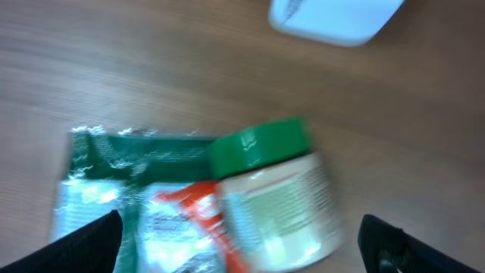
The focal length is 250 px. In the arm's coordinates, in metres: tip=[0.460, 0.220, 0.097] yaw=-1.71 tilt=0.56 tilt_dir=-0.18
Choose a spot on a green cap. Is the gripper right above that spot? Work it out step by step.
Green cap: at (271, 142)
Spot straight below the gripper: (238, 206)
Gap right in the picture ≈ 0.020 m
Gap up in the picture ≈ 0.037 m
Picture right, in the arm's axes = (cos(yaw), sin(yaw)) = (cos(-1.71), sin(-1.71)) = (-0.139, -0.990)
Picture up, in the arm's axes = (-sin(yaw), cos(yaw)) = (0.990, -0.139)
Move = gap right × picture right + gap up × picture up = 0.020 × (-0.139, -0.990) + 0.037 × (0.990, -0.139) = (0.034, -0.025) m
Target = tip + move = (0.460, 0.220) + (0.034, -0.025) = (0.494, 0.195) m
Length of the move = √(0.034² + (-0.025)²) = 0.042 m
Lined up (within 0.02 m)? 0.042 ≥ 0.02, so no
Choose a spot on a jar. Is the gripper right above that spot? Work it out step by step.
Jar: at (275, 192)
Spot straight below the gripper: (238, 206)
Gap right in the picture ≈ 0.021 m
Gap up in the picture ≈ 0.009 m
Picture right, in the arm's axes = (cos(yaw), sin(yaw)) = (cos(-1.71), sin(-1.71)) = (-0.139, -0.990)
Picture up, in the arm's axes = (-sin(yaw), cos(yaw)) = (0.990, -0.139)
Move = gap right × picture right + gap up × picture up = 0.021 × (-0.139, -0.990) + 0.009 × (0.990, -0.139) = (0.006, -0.022) m
Target = tip + move = (0.460, 0.220) + (0.006, -0.022) = (0.466, 0.198) m
Length of the move = √(0.006² + (-0.022)²) = 0.023 m
Lined up (within 0.02 m)? 0.023 ≥ 0.02, so no
